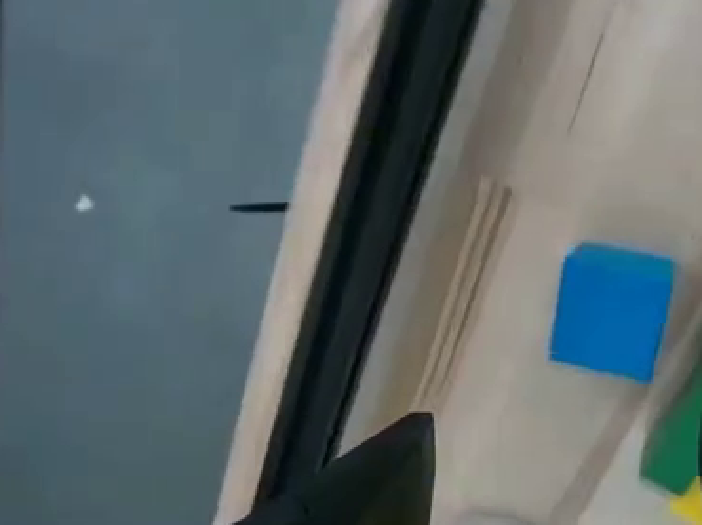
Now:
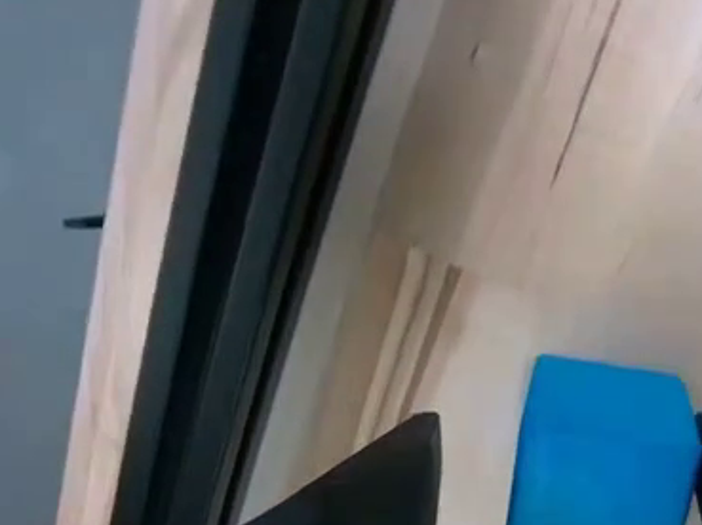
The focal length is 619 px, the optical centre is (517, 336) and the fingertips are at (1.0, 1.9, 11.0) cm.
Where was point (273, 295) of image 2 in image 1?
[387, 238]
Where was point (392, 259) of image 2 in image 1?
[470, 186]
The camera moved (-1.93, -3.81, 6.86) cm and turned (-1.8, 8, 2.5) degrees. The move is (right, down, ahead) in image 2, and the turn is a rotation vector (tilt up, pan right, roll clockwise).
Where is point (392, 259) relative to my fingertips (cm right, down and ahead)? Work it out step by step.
Match in image 1: (470, 186)
Lens distortion: small
Without the rotation = (470, 186) rotated by (1.8, -8, -2.5) degrees = (374, 166)
Parallax in y = 166 − 259 = -93 px
Pixels from centre = 166 − 336 = -170 px
Depth = (focal length × move down − pixels from centre × move ahead) / parallax = (619 × (-3.81) − (-170) × 6.86) / (-93) = (-2358.39 − (-1166.2)) / (-93) = -1192.19 / (-93) = 12.8 cm
Right of the camera = (x − centre x) × depth / focal length = (392 − 517) × 12.8 / 619 = -2.6 cm
Down from the camera = (y − centre y) × depth / focal length = (259 − 336) × 12.8 / 619 = -1.6 cm
Offset = (right, down, depth) − fingertips = (-2.6, -1.6, 12.8) − (1.0, 1.9, 11.0) = (-3.6, -3.5, 1.8) cm
If I closed now, would that point be between the fingertips? no
